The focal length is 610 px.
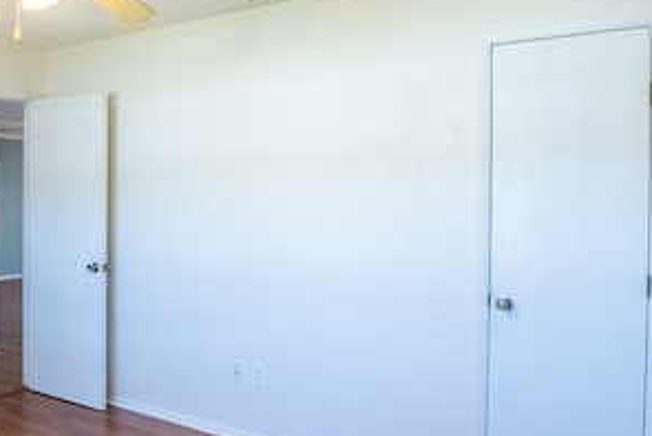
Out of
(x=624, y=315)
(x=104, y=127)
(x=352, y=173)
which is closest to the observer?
(x=624, y=315)

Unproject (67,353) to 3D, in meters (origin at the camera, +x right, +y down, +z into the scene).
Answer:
(-1.79, 0.93, 4.08)

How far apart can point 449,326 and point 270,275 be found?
103 centimetres

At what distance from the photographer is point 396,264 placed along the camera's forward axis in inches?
121

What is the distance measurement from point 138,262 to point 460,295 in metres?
2.11

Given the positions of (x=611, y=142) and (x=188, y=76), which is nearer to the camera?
(x=611, y=142)

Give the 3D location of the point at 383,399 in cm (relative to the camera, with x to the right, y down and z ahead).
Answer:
(27, 90, 312)

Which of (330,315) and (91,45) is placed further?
(91,45)

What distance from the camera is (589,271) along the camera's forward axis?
268cm

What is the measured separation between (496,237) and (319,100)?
1149 millimetres

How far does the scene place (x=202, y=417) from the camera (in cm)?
369

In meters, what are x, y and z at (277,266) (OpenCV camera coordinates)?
(-0.29, 0.27, 3.42)

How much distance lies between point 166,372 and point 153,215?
1.00m

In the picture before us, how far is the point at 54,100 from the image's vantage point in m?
4.11

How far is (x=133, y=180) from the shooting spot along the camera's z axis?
12.9 feet

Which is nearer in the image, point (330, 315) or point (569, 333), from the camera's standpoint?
point (569, 333)

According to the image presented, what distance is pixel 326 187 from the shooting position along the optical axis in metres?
3.25

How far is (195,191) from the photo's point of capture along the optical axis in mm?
3680

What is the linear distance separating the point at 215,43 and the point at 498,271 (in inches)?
81.0

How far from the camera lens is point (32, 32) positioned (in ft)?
12.6

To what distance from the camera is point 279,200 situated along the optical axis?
11.2ft

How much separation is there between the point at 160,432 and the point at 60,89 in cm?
252

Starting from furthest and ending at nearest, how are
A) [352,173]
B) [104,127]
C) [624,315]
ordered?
1. [104,127]
2. [352,173]
3. [624,315]
